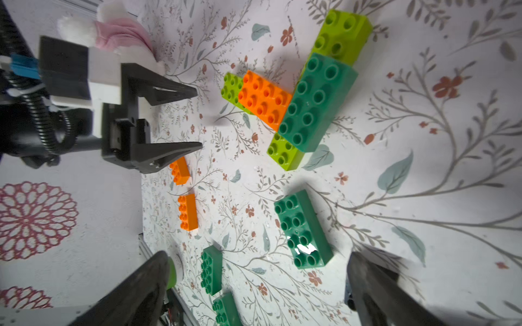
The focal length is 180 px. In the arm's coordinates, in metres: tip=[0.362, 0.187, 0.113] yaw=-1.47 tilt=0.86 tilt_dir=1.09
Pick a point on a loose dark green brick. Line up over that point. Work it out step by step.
Loose dark green brick: at (303, 228)
Going straight down, the gripper lands at: (336, 216)
Offset right in the image ~ -0.023 m
Offset up in the image ~ -0.013 m
Image right, in the arm's axes = (cos(yaw), sin(yaw)) = (cos(-1.47), sin(-1.47)) = (0.101, -0.995)
Image up, in the arm's axes = (-sin(yaw), cos(yaw)) = (0.995, 0.101)
Move = offset right * image right + offset up * image up = -0.023 * (0.101, -0.995) + (-0.013) * (0.995, 0.101) = (-0.015, 0.022) m
Target = tip + move = (0.362, 0.187) + (-0.015, 0.022) = (0.347, 0.209) m
Length of the move = sqrt((-0.015)**2 + 0.022**2) = 0.027 m
Lined up to begin with (within 0.02 m)? 0.027 >= 0.02, so no
